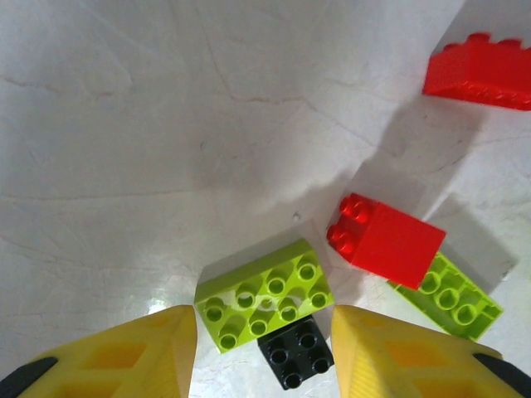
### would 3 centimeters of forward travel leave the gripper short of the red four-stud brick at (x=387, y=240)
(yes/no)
Yes

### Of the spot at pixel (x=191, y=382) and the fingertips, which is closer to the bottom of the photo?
The spot at pixel (x=191, y=382) is nearer the bottom of the photo than the fingertips.

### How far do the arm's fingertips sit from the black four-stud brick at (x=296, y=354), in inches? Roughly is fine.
3 inches in a straight line.

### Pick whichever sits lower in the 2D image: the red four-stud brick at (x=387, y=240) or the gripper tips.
The gripper tips are lower in the 2D image.

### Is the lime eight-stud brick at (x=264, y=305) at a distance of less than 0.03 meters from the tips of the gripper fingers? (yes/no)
No

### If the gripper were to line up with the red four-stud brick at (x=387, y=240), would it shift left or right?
Right, I think.

